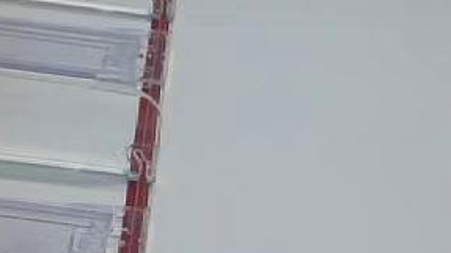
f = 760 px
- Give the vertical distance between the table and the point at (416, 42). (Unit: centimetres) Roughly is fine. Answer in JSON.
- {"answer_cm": 0}
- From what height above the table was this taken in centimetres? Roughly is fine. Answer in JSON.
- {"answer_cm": 28}
